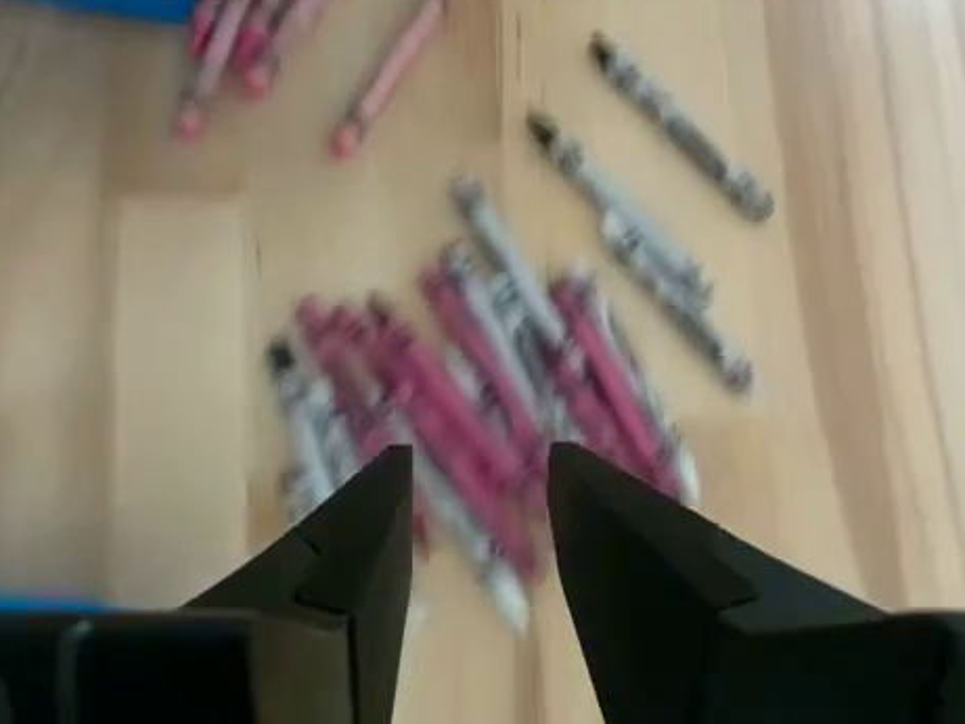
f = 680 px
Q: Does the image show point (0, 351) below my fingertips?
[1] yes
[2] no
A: 2
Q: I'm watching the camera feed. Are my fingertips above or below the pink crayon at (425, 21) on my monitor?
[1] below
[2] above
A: 1
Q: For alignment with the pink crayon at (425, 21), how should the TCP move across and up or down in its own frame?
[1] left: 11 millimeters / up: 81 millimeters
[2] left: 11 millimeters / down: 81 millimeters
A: 1
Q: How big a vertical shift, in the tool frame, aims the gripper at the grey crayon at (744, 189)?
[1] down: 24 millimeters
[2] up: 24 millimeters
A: 2
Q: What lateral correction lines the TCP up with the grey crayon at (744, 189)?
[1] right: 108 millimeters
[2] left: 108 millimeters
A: 1
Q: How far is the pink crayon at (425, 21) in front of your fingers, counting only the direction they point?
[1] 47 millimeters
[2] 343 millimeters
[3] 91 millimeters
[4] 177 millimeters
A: 4
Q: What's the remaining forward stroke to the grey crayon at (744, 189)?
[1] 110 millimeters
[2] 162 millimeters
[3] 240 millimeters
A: 2
